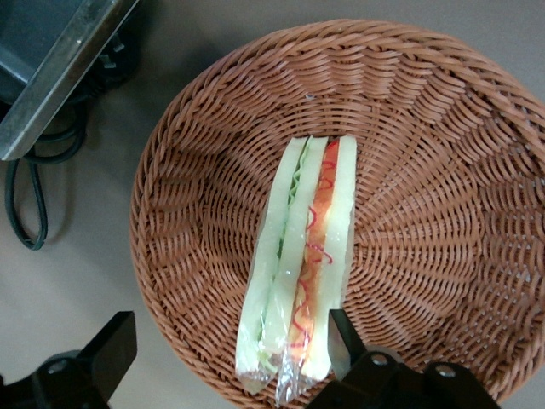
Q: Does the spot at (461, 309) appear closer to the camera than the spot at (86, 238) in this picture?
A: yes
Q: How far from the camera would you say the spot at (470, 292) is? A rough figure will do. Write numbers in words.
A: twenty-five centimetres
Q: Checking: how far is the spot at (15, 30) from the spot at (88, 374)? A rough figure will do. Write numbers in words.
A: twenty-five centimetres
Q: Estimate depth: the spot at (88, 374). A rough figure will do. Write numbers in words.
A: eleven centimetres
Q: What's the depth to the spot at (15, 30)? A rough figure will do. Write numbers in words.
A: twenty-three centimetres
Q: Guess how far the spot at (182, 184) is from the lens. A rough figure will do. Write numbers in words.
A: twenty-five centimetres
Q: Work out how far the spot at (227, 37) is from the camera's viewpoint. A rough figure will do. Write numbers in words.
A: twenty-five centimetres
